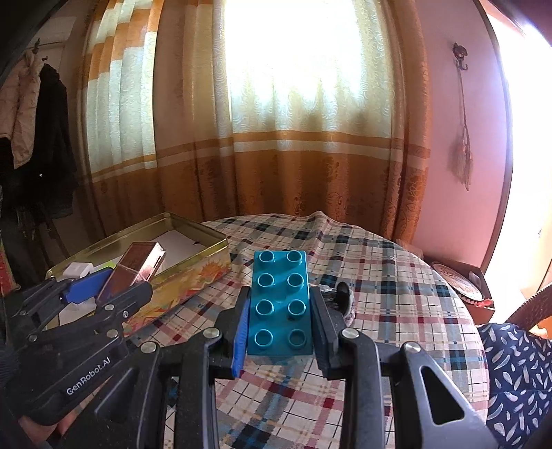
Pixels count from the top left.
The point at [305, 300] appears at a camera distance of 0.10 m.
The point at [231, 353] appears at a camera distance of 0.07 m.
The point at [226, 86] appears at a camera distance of 0.57 m.
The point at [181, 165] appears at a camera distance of 0.70 m.
